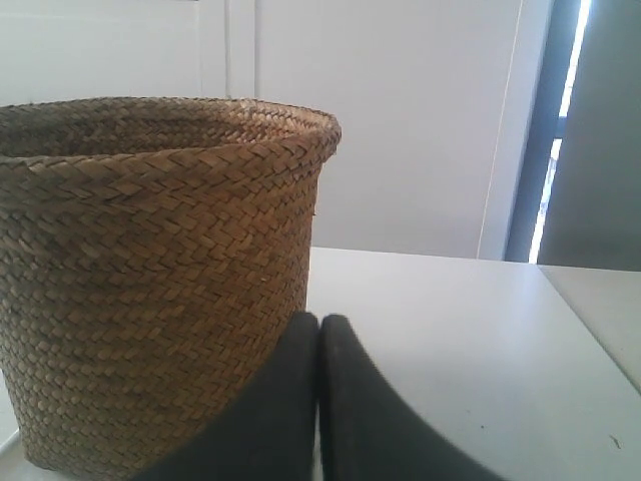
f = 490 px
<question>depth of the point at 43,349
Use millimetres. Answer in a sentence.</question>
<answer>Judging by eye, the point at 43,349 is 273 mm from the camera.</answer>
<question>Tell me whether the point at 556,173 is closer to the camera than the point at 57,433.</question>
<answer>no</answer>
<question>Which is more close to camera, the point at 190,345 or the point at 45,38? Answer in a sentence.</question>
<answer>In the depth comparison of the point at 190,345 and the point at 45,38, the closer one is the point at 190,345.</answer>
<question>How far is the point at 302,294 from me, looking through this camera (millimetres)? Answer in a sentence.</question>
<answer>The range from the camera to the point at 302,294 is 339 mm.</answer>
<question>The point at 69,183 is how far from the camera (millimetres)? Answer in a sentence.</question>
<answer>The camera's distance to the point at 69,183 comes out to 211 mm.</answer>
